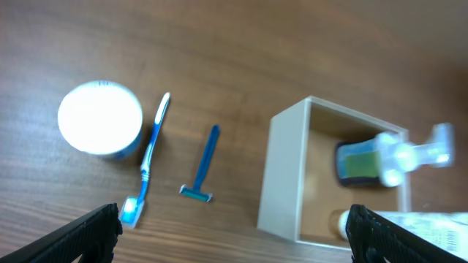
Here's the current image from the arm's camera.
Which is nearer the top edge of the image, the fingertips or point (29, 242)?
The fingertips
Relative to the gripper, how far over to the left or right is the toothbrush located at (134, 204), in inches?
5.1in to the left
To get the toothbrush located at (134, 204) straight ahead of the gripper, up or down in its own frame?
Down
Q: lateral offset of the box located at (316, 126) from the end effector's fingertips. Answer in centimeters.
14.3cm to the right
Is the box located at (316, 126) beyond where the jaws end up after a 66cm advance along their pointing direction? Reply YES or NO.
NO
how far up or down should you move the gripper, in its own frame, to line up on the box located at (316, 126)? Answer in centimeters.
10.3cm down
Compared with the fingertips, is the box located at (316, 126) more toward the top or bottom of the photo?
Top
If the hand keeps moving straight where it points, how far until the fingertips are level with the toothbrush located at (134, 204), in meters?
About 0.163m
